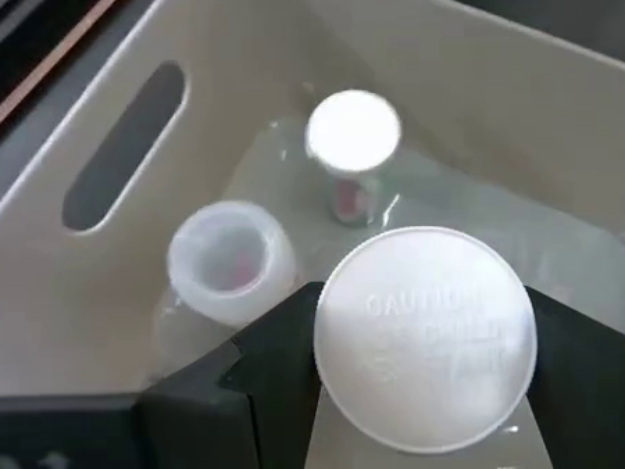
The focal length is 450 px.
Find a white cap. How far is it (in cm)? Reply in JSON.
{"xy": [354, 125], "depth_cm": 13.1}
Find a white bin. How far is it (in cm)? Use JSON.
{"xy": [607, 143], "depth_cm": 14.0}
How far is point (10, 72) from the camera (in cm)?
20.4
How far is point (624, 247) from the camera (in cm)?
18.1
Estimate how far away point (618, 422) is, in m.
0.065
